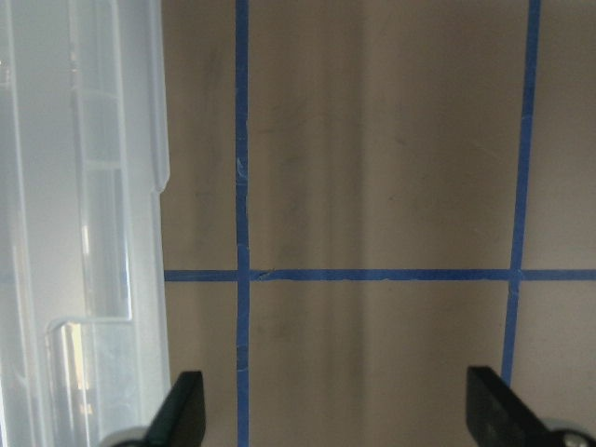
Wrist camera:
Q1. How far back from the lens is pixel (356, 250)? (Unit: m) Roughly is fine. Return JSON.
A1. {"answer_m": 0.37}

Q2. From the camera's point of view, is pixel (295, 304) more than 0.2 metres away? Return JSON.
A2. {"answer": true}

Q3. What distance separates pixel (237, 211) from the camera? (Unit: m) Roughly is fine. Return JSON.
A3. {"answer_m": 0.35}

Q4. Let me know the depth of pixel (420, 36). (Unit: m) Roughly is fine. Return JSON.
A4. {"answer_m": 0.35}

